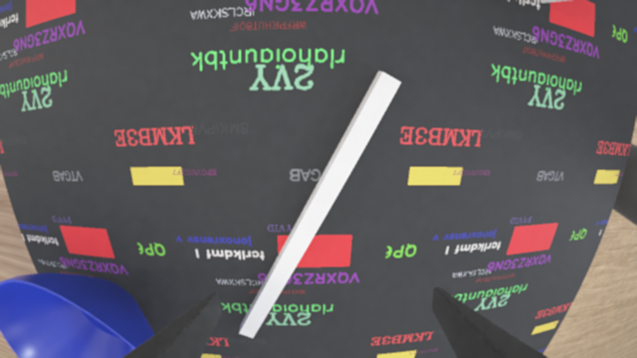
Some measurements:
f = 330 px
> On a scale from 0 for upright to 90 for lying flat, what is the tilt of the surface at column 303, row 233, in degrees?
Approx. 89 degrees
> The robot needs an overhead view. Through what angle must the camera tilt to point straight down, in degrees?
Approx. 22 degrees
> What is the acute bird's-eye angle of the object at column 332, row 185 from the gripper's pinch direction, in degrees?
Approx. 61 degrees
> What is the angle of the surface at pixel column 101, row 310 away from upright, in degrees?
Approx. 23 degrees
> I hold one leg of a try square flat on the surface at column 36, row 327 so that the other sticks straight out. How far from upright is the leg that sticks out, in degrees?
Approx. 55 degrees
